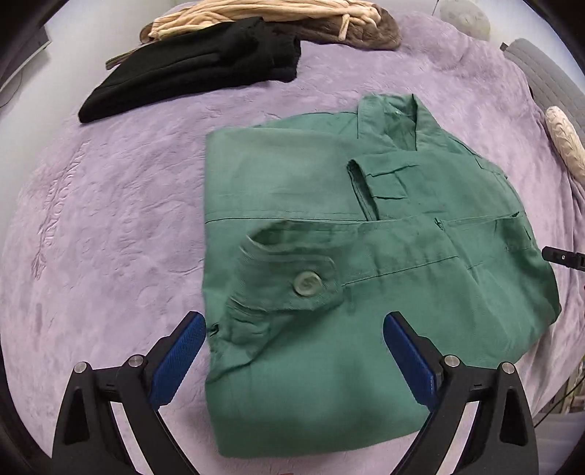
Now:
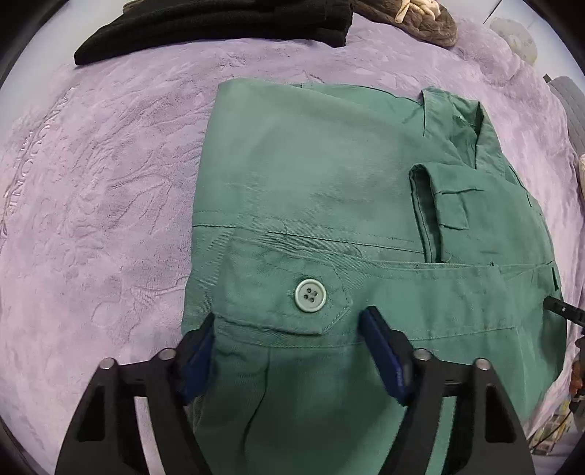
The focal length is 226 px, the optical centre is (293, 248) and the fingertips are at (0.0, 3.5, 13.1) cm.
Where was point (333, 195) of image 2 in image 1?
[289, 191]
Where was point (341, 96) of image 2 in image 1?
[288, 127]
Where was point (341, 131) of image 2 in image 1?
[290, 151]
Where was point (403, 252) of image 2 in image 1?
[347, 221]
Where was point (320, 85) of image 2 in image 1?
[275, 121]
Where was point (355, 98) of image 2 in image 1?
[300, 124]
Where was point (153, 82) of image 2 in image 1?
[157, 136]
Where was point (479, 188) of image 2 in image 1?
[412, 164]
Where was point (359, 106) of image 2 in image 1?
[302, 131]
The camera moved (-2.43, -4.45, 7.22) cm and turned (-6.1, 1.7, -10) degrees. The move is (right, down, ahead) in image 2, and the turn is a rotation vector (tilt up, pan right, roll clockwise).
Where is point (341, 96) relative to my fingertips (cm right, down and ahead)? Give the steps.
Match in image 1: (288, 127)
Lens distortion: too large to triangulate
Depth ~ 15.5 cm
Right of the camera ~ 4.0 cm
Down from the camera ~ -12.8 cm
Offset = (right, down, depth) - fingertips = (4.0, -12.8, 15.5) - (0.0, 3.5, 13.1) = (4.0, -16.3, 2.4) cm
Between the fingers? no
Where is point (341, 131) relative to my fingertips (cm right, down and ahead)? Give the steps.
Match in image 1: (290, 151)
Lens distortion: too large to triangulate
Depth ~ 14.3 cm
Right of the camera ~ 3.4 cm
Down from the camera ~ -8.4 cm
Offset = (right, down, depth) - fingertips = (3.4, -8.4, 14.3) - (0.0, 3.5, 13.1) = (3.4, -11.9, 1.2) cm
Between the fingers? no
